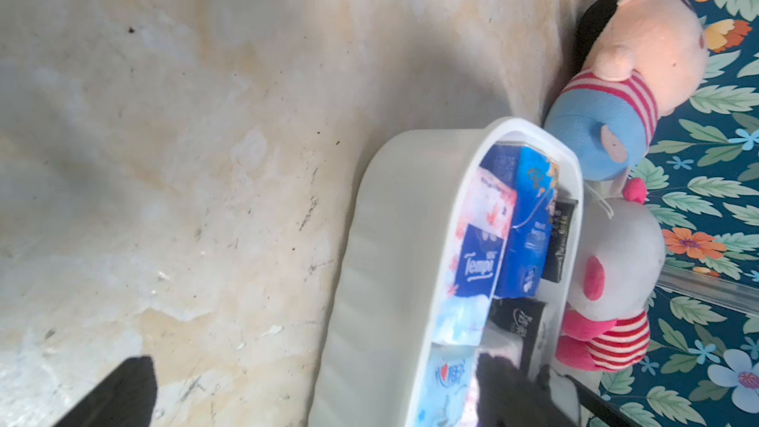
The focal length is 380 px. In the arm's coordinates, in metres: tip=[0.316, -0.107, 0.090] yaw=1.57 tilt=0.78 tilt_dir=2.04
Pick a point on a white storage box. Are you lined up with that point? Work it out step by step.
White storage box: at (387, 301)
Going straight down, the gripper lands at: (198, 274)
Error right in the image ≈ 0.060 m
Error up in the image ≈ -0.013 m
Image right, in the arm's axes = (cos(yaw), sin(yaw)) = (cos(1.57), sin(1.57)) = (0.001, 1.000)
Image up, in the arm's axes = (-sin(yaw), cos(yaw)) = (-1.000, 0.001)
Move = error right · image right + error up · image up = 0.060 · (0.001, 1.000) + (-0.013) · (-1.000, 0.001) = (0.013, 0.060) m
New position = tip + move = (0.316, -0.107) + (0.013, 0.060) = (0.329, -0.047) m
Distance to move = √(0.013² + 0.060²) = 0.061 m
Lined up (within 0.02 m)? 0.061 ≥ 0.02, so no
